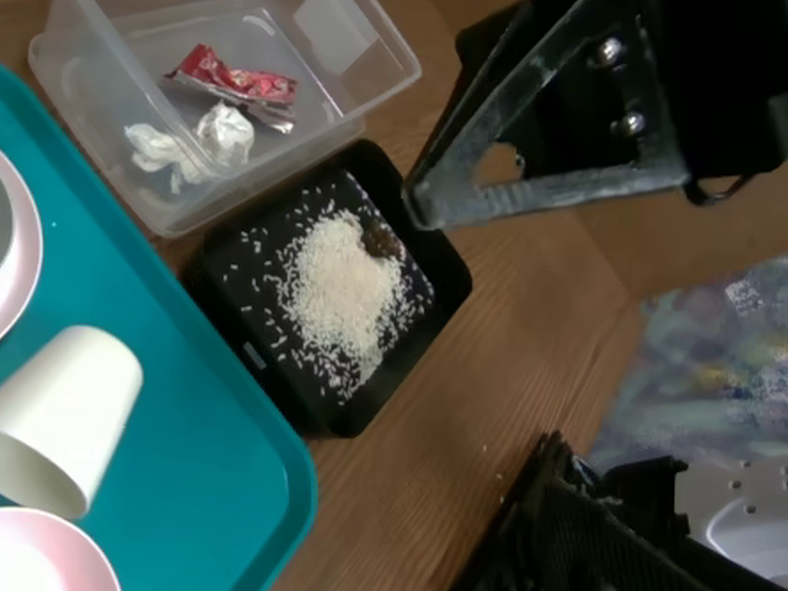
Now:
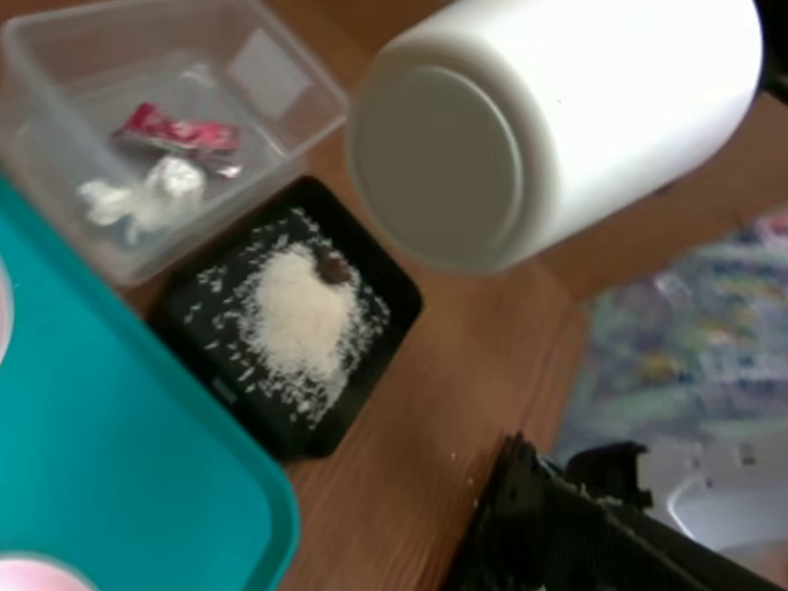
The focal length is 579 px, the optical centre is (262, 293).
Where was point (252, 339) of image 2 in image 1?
[290, 306]
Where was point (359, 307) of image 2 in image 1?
[403, 284]
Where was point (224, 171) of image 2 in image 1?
[278, 126]
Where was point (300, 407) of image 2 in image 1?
[332, 381]
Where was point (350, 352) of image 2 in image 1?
[389, 329]
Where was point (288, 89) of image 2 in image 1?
[354, 44]
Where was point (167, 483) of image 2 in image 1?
[187, 445]
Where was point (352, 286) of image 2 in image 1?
[398, 261]
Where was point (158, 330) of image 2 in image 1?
[192, 287]
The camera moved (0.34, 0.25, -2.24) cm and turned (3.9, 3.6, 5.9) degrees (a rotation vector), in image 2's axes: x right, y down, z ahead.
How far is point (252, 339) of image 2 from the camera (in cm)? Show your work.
Same point in image 1: (290, 306)
Lens distortion: small
With the camera's turn undone = (290, 306) rotated by (-3.9, -3.6, -5.9) degrees = (257, 344)
Shift in x = 257 − 252 = 5 px, too small to triangulate
Estimated depth ≈ 50.2 cm
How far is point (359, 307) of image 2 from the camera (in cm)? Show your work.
Same point in image 1: (403, 284)
Lens distortion: small
With the camera's turn undone = (403, 284) rotated by (-3.9, -3.6, -5.9) degrees = (365, 311)
Shift in x = 365 − 359 = 6 px, too small to triangulate
Estimated depth ≈ 60.3 cm
